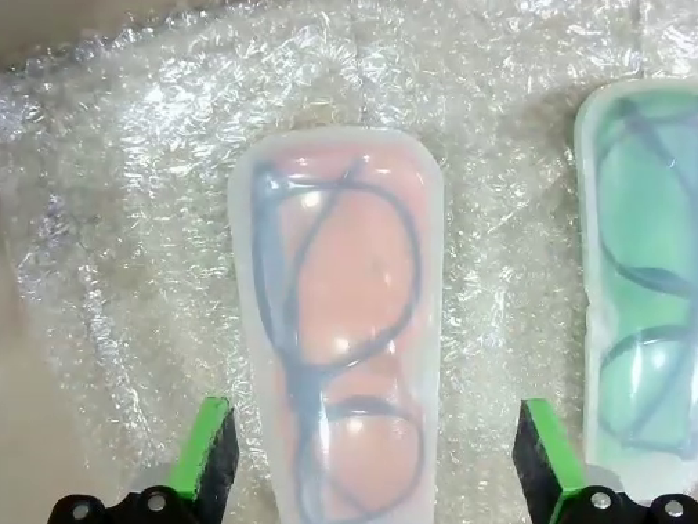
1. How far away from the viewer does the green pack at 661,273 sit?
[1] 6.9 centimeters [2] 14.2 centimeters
2
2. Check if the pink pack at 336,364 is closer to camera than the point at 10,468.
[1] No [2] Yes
2
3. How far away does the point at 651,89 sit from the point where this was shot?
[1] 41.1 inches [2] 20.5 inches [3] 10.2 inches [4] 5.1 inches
4
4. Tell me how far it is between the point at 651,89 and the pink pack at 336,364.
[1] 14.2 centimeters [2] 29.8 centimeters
1
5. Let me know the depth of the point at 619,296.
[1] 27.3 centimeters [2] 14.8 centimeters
2
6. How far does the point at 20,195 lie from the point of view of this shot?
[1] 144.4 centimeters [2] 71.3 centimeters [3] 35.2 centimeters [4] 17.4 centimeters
4
